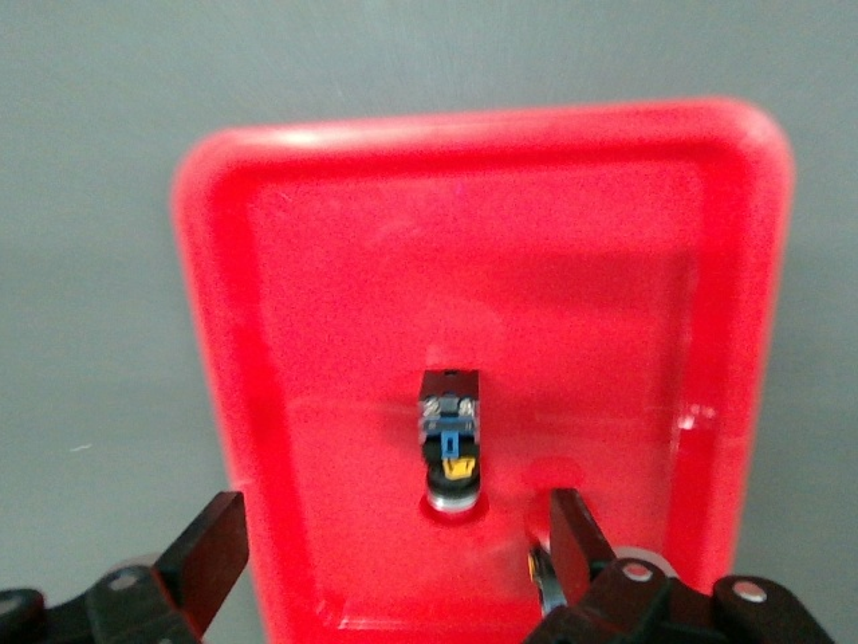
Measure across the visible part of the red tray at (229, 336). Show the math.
Real size ≈ 27.1 cm
Edge pixels: (212, 394), (763, 362)
Size in the image = sqrt((763 - 212)^2 + (394 - 362)^2) = 552 px
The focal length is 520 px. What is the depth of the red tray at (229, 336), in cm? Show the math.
Distance from the camera = focal length * real size / size in the image = 520 * 27.1 / 552 = 25.5 cm
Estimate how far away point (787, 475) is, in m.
0.288
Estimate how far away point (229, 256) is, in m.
0.253
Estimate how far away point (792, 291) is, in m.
0.255
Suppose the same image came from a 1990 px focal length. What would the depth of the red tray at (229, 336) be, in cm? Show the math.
Distance from the camera = focal length * real size / size in the image = 1990 * 27.1 / 552 = 97.7 cm
